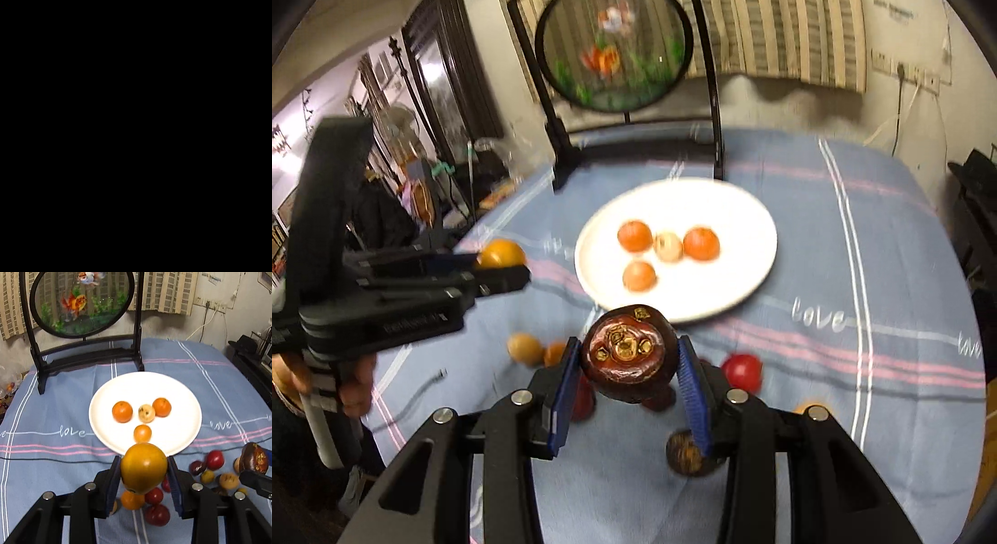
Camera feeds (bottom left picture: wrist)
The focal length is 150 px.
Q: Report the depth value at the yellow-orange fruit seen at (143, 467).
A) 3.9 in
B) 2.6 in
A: A) 3.9 in
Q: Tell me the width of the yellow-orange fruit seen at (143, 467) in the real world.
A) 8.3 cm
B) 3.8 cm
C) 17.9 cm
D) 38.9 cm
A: B) 3.8 cm
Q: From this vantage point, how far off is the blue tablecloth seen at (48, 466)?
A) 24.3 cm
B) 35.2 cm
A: A) 24.3 cm
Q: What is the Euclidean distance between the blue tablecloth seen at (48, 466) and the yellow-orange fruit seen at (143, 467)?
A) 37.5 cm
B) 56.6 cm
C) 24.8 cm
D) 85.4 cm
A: C) 24.8 cm
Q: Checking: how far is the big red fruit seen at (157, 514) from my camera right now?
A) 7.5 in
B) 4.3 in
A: A) 7.5 in
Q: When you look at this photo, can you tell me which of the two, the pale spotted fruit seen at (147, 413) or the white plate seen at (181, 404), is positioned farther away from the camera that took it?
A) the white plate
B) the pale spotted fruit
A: A) the white plate
